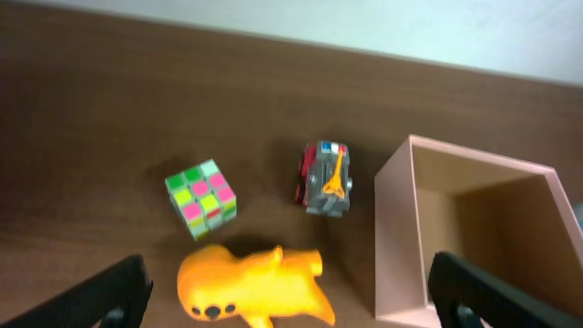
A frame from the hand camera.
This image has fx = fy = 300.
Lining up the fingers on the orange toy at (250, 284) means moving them 1 inch to the left and 6 inches down.
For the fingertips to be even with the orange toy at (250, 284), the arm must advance 5 inches.
